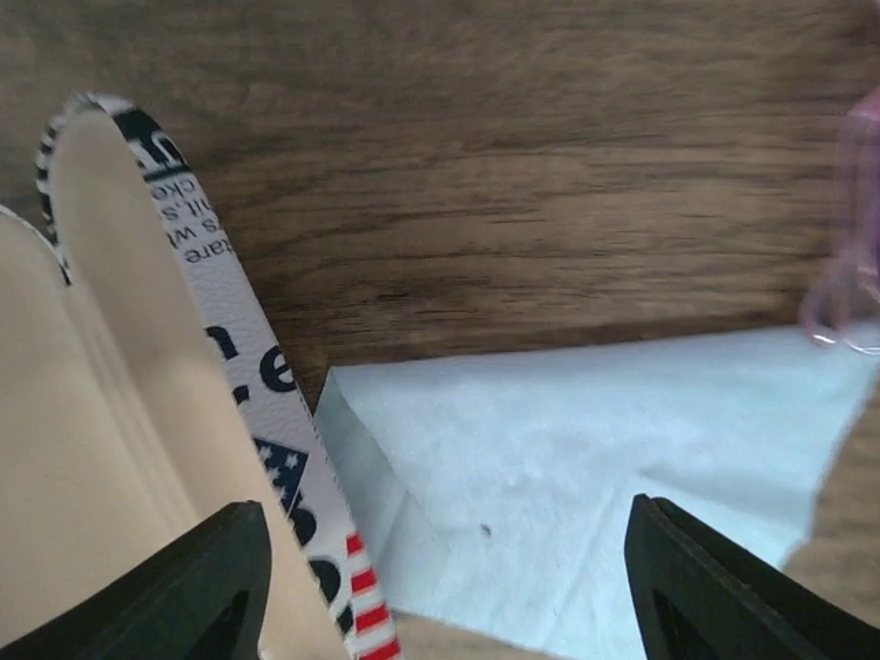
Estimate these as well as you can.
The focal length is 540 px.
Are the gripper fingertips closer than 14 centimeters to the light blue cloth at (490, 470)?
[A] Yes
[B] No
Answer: [A]
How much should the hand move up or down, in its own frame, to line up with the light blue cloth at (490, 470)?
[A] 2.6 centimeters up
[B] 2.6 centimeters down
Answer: [B]
